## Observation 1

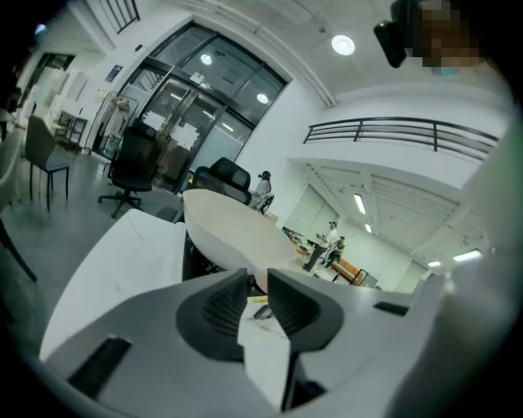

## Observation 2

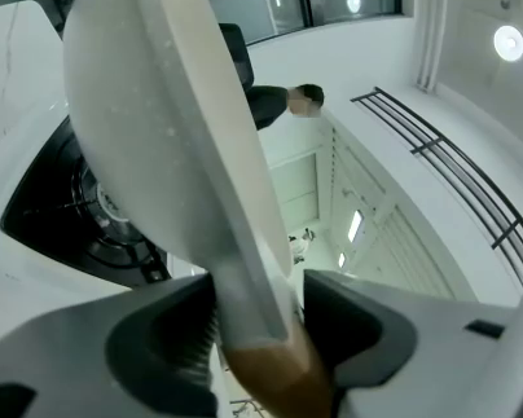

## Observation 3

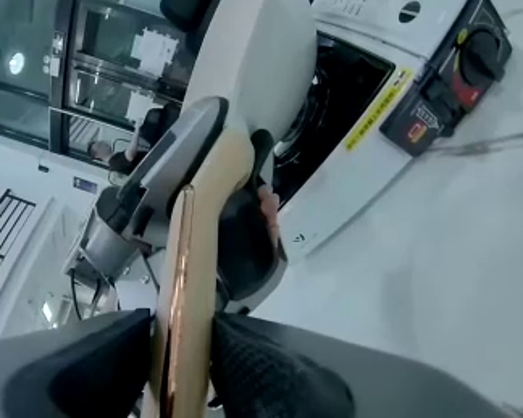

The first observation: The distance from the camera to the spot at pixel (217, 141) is 2.6 m.
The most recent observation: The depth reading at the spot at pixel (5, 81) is 2.1 m.
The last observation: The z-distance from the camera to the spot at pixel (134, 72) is 2.5 m.
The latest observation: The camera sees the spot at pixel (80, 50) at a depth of 2.1 m.
